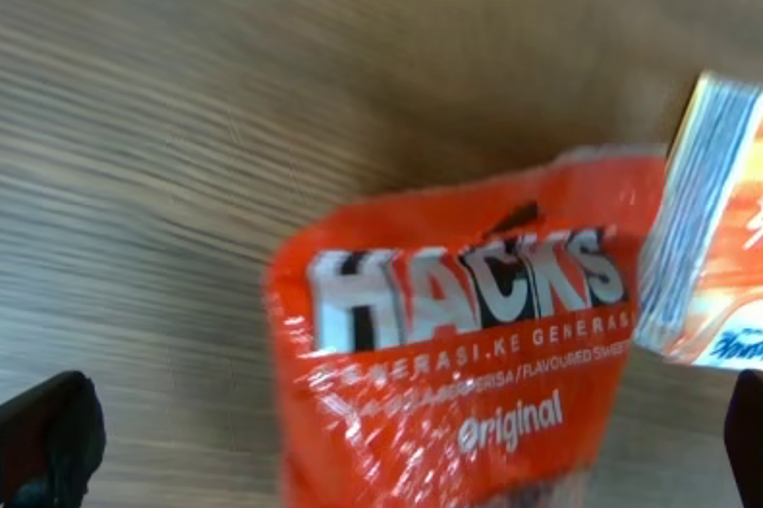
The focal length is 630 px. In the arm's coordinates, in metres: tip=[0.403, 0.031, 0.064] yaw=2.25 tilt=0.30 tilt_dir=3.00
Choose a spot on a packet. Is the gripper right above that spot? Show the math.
Packet: pixel (427, 406)
Spot straight below the gripper: (381, 331)
Error right in the image ≈ 0.010 m
Error up in the image ≈ -0.017 m
Image right, in the arm's axes = (cos(yaw), sin(yaw)) = (cos(2.25), sin(2.25)) = (-0.628, 0.778)
Image up, in the arm's axes = (-sin(yaw), cos(yaw)) = (-0.778, -0.628)
Move = error right × image right + error up × image up = 0.010 × (-0.628, 0.778) + (-0.017) × (-0.778, -0.628) = (0.007, 0.018) m
New position = tip + move = (0.403, 0.031) + (0.007, 0.018) = (0.410, 0.049) m
Length of the move = √(0.007² + 0.018²) = 0.019 m
Lined up (within 0.02 m)? 0.019 < 0.02, so yes
